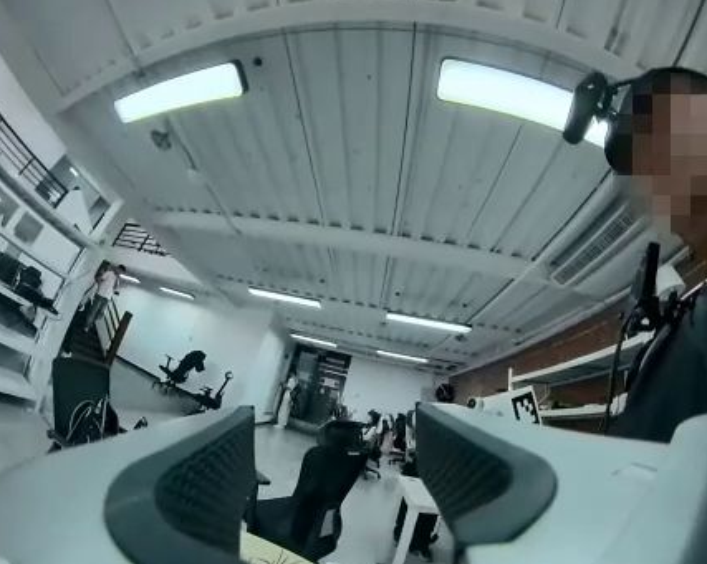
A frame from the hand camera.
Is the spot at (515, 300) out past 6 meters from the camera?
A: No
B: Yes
A
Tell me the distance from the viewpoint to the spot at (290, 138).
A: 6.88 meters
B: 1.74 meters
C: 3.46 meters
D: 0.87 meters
B
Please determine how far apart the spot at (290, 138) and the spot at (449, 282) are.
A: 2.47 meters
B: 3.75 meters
A
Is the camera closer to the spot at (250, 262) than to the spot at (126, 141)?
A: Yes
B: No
B
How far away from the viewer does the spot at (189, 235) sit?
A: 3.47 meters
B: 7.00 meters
A
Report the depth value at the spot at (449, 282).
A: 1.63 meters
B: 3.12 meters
B
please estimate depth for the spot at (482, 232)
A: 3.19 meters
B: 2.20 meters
B
